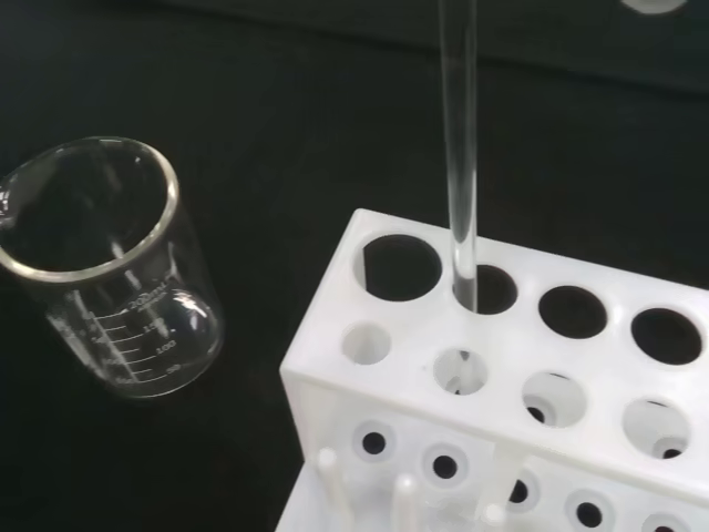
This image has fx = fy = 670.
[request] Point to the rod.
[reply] (459, 155)
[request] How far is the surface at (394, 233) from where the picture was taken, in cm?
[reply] The camera is 24.7 centimeters from the surface at (394, 233).
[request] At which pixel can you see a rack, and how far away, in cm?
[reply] (443, 416), 20.2 centimeters
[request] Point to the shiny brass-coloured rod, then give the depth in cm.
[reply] I don't see a shiny brass-coloured rod.
